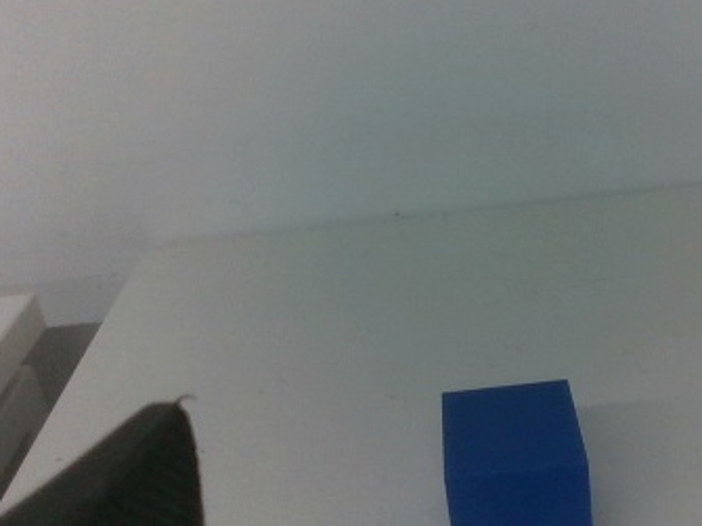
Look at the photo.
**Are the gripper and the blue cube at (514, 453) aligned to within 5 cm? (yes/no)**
No.

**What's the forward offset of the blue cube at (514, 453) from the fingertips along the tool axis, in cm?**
17.3

